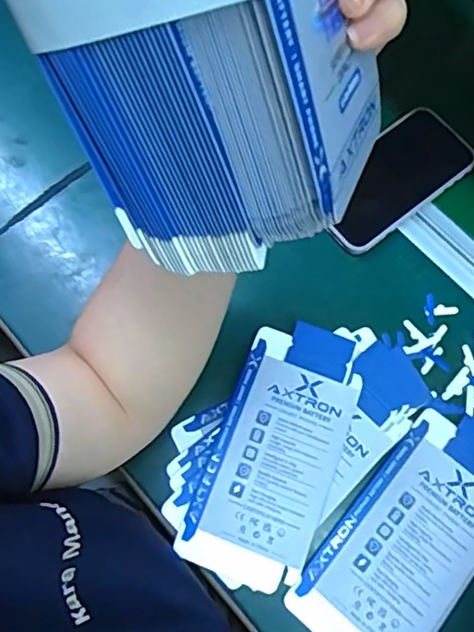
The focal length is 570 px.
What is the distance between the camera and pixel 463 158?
0.486 metres

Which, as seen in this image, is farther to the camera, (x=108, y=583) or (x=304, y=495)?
(x=304, y=495)

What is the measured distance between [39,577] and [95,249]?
10.88 inches

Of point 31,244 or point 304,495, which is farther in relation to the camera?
point 31,244

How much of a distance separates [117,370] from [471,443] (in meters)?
0.265

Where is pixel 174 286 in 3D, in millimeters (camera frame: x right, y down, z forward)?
(-39, -18, 356)

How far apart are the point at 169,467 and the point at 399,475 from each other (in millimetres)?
168

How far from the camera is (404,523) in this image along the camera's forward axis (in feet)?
1.323

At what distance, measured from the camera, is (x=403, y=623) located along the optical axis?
0.383 m

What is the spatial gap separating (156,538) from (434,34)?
649 millimetres

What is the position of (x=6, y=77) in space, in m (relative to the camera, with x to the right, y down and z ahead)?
(-0.209, -0.216, 0.518)

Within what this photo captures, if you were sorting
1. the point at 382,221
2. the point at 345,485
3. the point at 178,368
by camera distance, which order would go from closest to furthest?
the point at 178,368 < the point at 345,485 < the point at 382,221

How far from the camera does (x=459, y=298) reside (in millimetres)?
463

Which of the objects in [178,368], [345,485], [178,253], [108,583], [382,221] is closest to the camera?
[178,253]

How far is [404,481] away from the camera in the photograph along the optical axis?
1.352ft

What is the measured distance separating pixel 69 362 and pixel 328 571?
0.746 feet

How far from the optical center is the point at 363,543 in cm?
40.0

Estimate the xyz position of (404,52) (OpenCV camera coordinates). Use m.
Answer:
(0.207, -0.327, 0.700)

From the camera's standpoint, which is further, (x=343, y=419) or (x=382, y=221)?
(x=382, y=221)

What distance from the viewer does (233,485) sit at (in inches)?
16.02

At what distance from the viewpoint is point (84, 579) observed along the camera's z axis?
0.275 m

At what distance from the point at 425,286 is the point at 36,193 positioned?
337 mm

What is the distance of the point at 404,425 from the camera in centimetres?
42.6
